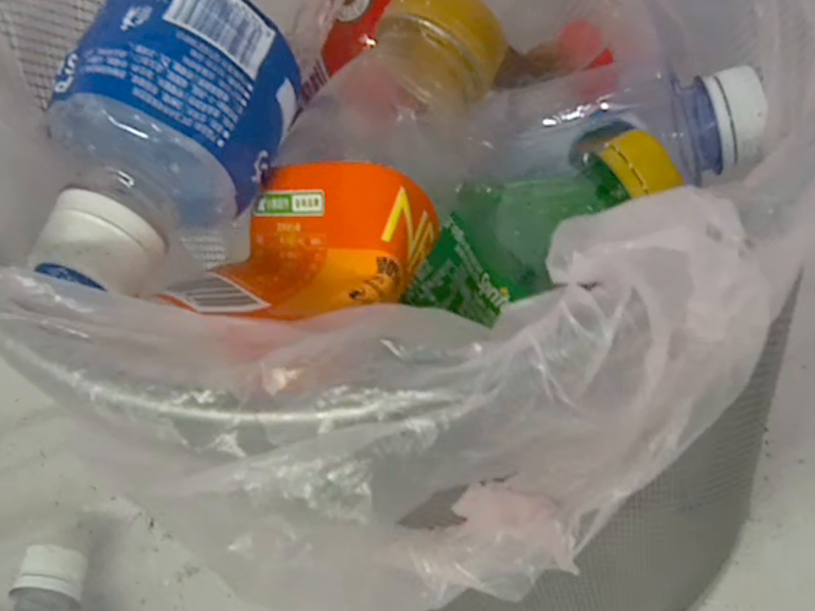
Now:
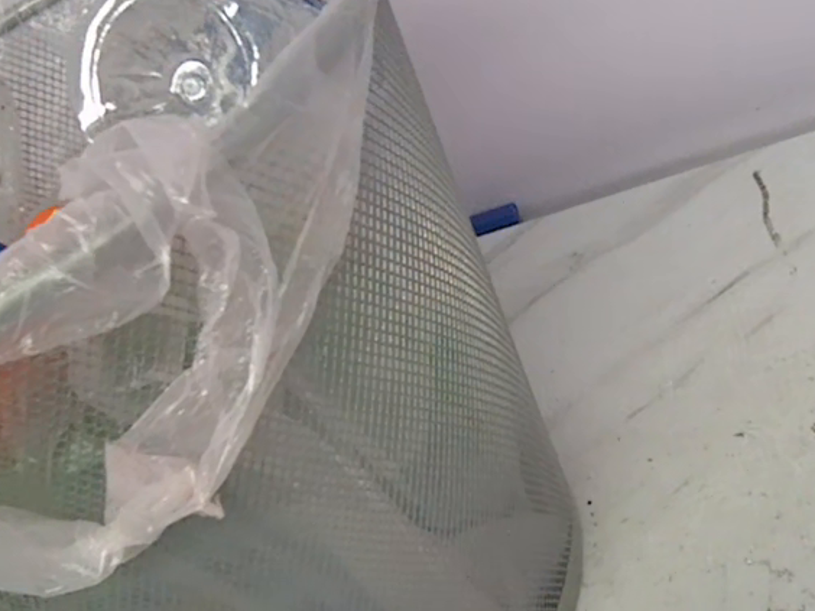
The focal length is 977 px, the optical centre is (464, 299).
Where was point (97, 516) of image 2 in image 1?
[447, 543]
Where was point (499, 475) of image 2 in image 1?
[744, 450]
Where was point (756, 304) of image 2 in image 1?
out of view
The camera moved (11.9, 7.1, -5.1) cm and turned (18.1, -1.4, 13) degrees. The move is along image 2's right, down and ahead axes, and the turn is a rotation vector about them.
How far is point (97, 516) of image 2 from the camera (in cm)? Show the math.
Same point in image 1: (447, 543)
Lens distortion: small, but non-square pixels can throw off triangulation
Estimated depth ≈ 25.9 cm
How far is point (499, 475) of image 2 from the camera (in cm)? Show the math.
Same point in image 1: (744, 450)
Lens distortion: small, but non-square pixels can throw off triangulation
Estimated depth ≈ 37.6 cm
